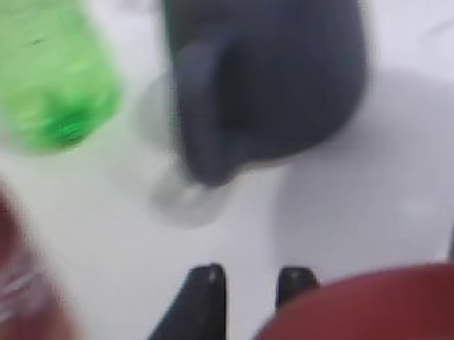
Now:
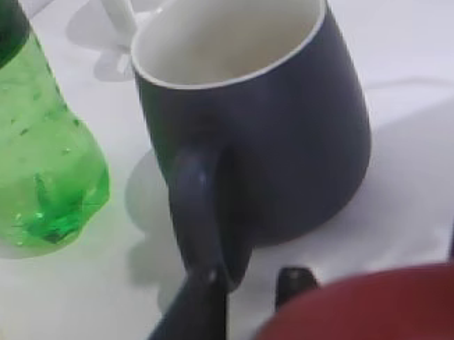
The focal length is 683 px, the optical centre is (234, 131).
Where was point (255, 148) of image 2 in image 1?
[259, 54]
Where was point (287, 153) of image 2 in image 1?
[289, 64]
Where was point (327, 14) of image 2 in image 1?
out of view
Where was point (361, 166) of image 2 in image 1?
[360, 93]
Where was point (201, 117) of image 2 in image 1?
[210, 18]
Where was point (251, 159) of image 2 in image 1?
[253, 65]
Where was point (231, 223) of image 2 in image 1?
[228, 122]
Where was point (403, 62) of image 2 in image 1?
[418, 15]
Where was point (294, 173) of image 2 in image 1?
[294, 85]
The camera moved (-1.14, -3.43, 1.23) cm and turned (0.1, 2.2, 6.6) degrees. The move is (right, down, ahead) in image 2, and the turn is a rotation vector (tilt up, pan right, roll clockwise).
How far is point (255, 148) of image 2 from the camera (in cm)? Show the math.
Match in image 1: (259, 54)
Lens distortion: small
Corrected for the turn = (259, 54) rotated by (-0.1, -2.2, -6.6) degrees = (224, 54)
Shift in y = 54 − 148 = -94 px
Pixels from centre = 54 − 131 = -77 px
Depth = (focal length × move down − pixels from centre × move ahead) / shift = (683 × (-3.43) − (-77) × 1.23) / (-94) = (-2342.69 − (-94.71)) / (-94) = -2247.98 / (-94) = 23.9 cm
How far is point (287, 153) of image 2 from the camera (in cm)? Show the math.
Match in image 1: (289, 64)
Lens distortion: small
Corrected for the turn = (289, 64) rotated by (-0.1, -2.2, -6.6) degrees = (255, 61)
Shift in y = 61 − 153 = -92 px
Pixels from centre = 61 − 131 = -70 px
Depth = (focal length × move down − pixels from centre × move ahead) / shift = (683 × (-3.43) − (-70) × 1.23) / (-92) = (-2342.69 − (-86.1)) / (-92) = -2256.59 / (-92) = 24.5 cm
